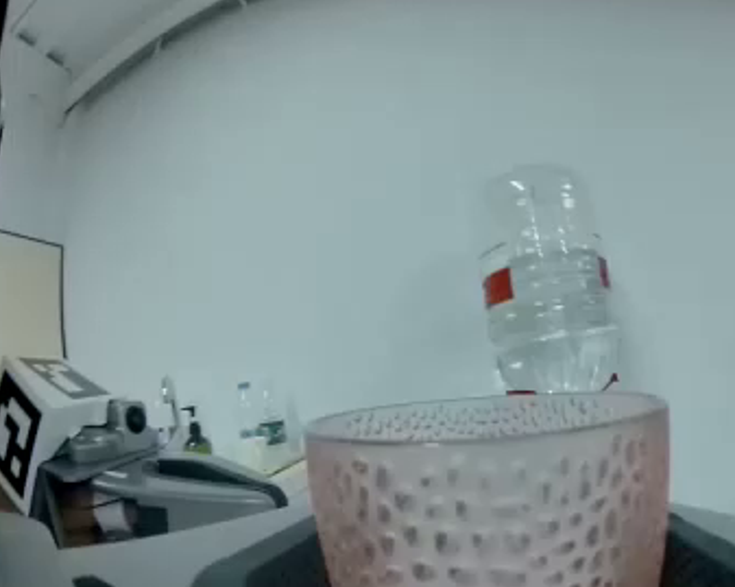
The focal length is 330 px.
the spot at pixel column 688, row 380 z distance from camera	52.6 centimeters
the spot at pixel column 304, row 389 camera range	91.2 centimeters
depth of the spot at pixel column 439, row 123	91.0 centimeters
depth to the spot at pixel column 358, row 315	88.5 centimeters
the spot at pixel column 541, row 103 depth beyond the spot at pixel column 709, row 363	29.9 centimeters
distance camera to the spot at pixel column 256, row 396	88.5 centimeters
